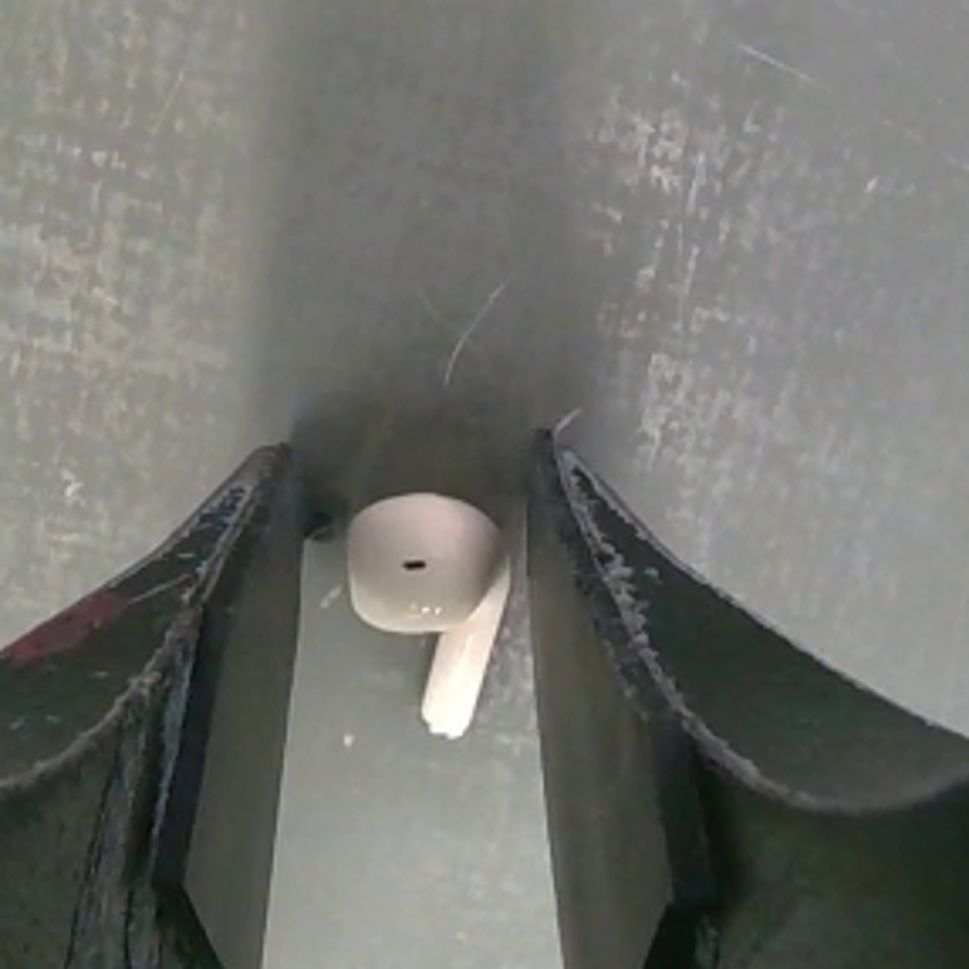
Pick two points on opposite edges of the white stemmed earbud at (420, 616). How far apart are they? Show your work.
Physical size ≈ 1.5 cm
Edges: (369, 621), (501, 610)
Size in pixels = √((501 − 369)² + (621 − 610)²) = 132 px
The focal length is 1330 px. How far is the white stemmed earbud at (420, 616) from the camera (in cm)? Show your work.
Depth = focal length × physical size / size in pixels = 1330 × 1.5 / 132 = 15.1 cm
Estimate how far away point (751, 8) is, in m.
0.140
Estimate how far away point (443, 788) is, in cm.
16.4
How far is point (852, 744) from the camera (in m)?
0.071
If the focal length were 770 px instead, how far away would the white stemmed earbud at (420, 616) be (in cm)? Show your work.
Depth = focal length × physical size / size in pixels = 770 × 1.5 / 132 = 8.8 cm
